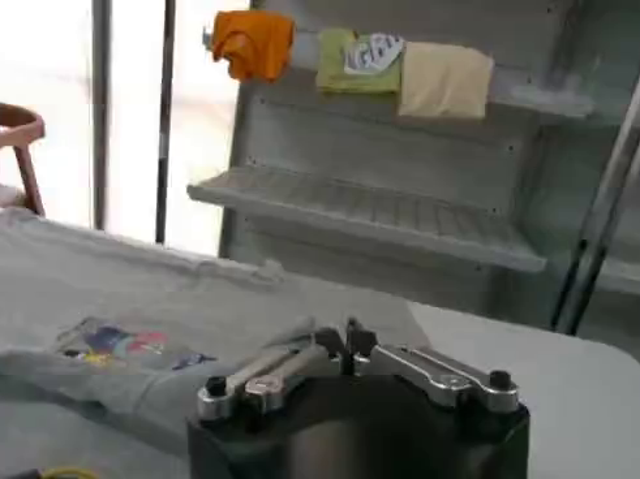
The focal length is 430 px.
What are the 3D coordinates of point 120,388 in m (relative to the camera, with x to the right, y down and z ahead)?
(-0.134, 0.100, 0.290)

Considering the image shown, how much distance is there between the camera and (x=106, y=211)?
74.36 inches

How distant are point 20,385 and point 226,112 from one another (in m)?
1.46

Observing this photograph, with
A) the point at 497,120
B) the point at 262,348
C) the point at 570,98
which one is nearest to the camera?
the point at 262,348

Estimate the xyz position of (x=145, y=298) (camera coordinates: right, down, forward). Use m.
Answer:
(-0.172, 0.059, 0.429)

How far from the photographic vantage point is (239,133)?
142.8 cm

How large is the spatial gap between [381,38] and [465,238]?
50.6 centimetres

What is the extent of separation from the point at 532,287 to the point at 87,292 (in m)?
1.06

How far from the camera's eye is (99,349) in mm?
343

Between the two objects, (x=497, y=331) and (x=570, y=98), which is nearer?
(x=497, y=331)

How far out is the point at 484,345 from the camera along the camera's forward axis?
44.7cm

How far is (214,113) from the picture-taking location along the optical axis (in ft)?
5.39

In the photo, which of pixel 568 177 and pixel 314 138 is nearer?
pixel 568 177

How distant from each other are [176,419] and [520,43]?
52.86 inches

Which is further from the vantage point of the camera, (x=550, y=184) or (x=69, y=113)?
(x=69, y=113)

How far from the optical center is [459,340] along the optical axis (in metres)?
0.45

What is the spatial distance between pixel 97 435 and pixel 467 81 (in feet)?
3.04

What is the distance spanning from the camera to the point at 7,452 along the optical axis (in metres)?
0.24

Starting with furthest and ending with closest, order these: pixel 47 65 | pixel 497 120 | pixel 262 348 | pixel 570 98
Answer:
pixel 47 65, pixel 497 120, pixel 570 98, pixel 262 348

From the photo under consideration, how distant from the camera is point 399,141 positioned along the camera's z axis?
1329 millimetres

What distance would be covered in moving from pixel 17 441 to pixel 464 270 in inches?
50.70

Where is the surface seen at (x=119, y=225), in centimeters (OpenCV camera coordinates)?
(-86.8, -5.8, 189.2)

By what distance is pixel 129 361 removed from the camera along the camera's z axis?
336 mm
